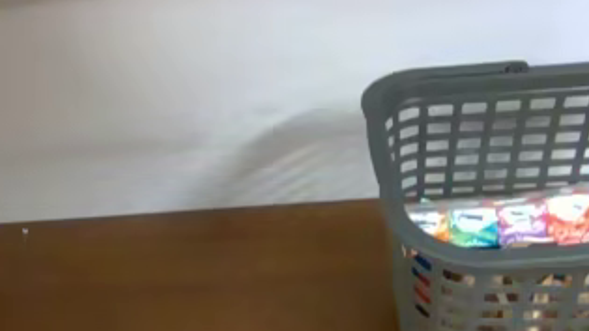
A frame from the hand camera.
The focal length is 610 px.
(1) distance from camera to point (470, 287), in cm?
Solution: 50.4 centimetres
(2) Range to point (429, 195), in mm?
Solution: 770 millimetres
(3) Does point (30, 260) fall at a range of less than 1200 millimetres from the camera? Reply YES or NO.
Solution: YES
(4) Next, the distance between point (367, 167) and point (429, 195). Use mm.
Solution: 175 millimetres
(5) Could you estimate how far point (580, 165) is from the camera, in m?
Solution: 0.756 metres
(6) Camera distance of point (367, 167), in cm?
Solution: 93.2 centimetres
